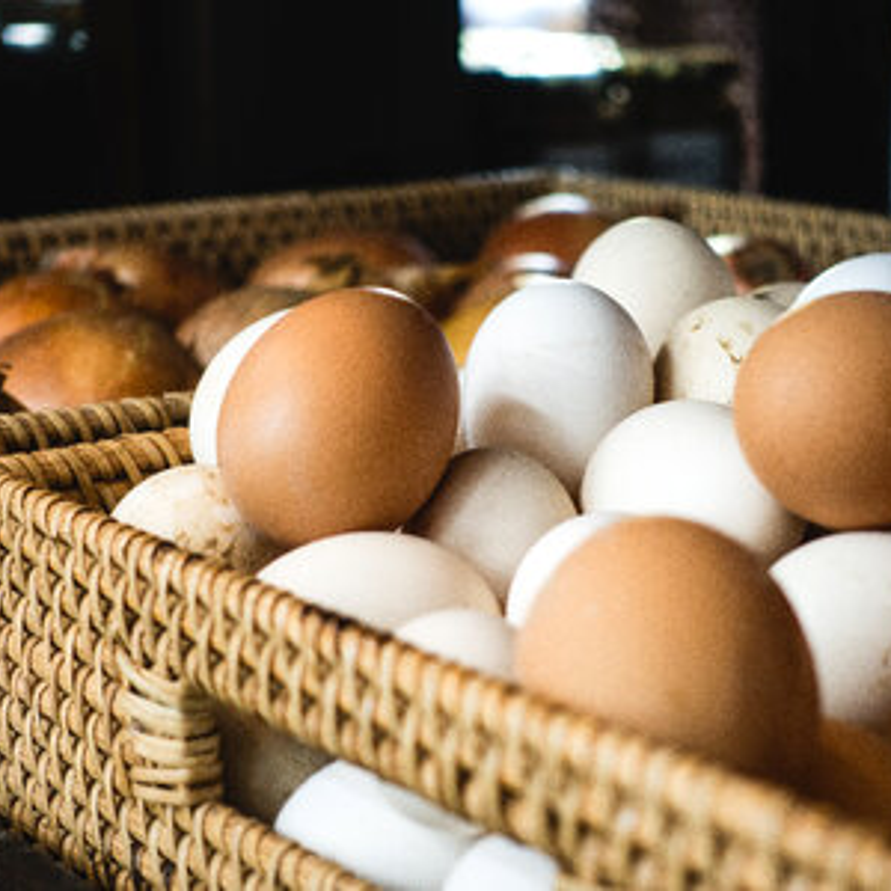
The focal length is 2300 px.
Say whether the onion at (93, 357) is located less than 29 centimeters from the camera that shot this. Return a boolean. False
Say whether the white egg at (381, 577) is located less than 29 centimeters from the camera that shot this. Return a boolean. False
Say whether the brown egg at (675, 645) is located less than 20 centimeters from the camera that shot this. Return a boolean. False
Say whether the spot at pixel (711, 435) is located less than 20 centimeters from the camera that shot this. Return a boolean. False
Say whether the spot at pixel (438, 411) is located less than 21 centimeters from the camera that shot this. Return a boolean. False
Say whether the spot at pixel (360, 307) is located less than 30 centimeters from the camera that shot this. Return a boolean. False
